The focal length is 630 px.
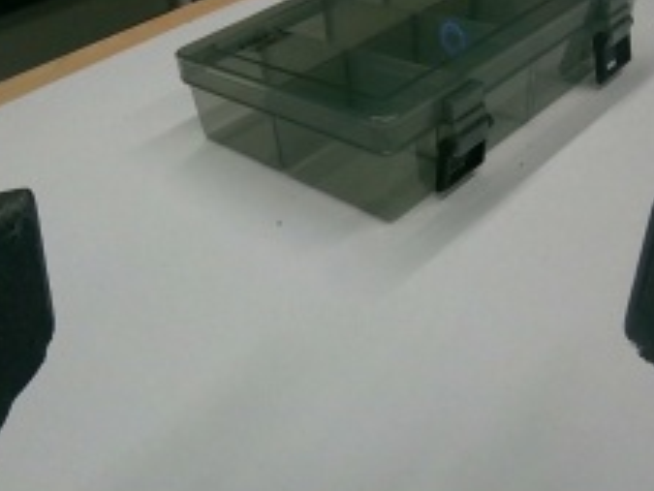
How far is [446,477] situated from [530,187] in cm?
13.7

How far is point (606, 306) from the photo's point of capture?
0.671 feet

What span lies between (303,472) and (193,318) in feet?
0.243

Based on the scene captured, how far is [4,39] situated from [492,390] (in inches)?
68.28

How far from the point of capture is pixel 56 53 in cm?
168.4

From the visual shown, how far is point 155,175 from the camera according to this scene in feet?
0.983

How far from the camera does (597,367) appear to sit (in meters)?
0.186

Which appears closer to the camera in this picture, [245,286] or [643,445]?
[643,445]

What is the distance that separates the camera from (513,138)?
0.290 m

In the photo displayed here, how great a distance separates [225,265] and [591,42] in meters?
0.206

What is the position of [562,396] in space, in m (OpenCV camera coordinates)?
(0.065, 0.042, 0.179)

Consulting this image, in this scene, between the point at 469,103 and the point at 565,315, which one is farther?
the point at 469,103

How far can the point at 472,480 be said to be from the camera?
162 mm

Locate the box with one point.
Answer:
[411, 56]

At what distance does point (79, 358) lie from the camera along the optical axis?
0.687 ft

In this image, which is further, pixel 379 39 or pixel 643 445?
pixel 379 39

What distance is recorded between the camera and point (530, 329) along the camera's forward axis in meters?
0.200

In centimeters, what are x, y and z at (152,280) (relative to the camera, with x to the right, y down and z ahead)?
(-6.7, 1.3, 23.8)
